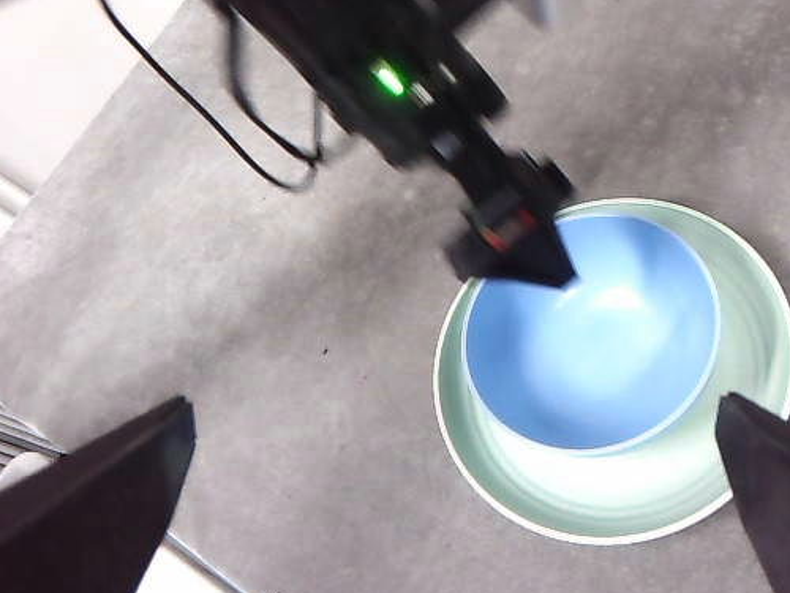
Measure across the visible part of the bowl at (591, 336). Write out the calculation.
True size ≈ 13.5 cm
Opposite edges: (497, 418), (694, 254)
Size in pixels = √((694 − 497)² + (418 − 254)²) = 256 px
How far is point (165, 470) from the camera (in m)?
0.112
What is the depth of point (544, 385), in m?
0.416
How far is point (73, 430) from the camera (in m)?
0.579
